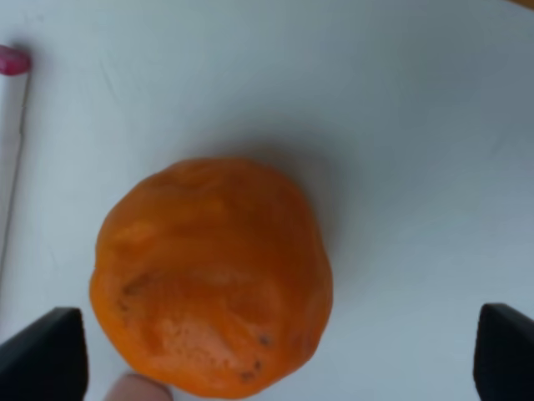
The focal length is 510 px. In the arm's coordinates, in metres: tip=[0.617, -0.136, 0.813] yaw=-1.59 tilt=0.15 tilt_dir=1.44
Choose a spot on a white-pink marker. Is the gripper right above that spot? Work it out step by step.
White-pink marker: at (15, 63)
Spot straight below the gripper: (285, 293)
Offset right in the image ≈ -0.093 m
Offset up in the image ≈ 0.050 m
Image right, in the arm's axes = (cos(yaw), sin(yaw)) = (cos(-1.59), sin(-1.59)) = (-0.019, -1.000)
Image up, in the arm's axes = (-sin(yaw), cos(yaw)) = (1.000, -0.019)
Move = offset right * image right + offset up * image up = -0.093 * (-0.019, -1.000) + 0.050 * (1.000, -0.019) = (0.052, 0.092) m
Target = tip + move = (0.617, -0.136) + (0.052, 0.092) = (0.669, -0.044) m
Distance to move = sqrt(0.052^2 + 0.092^2) = 0.106 m
Lined up (within 0.02 m)? 0.106 >= 0.02, so no
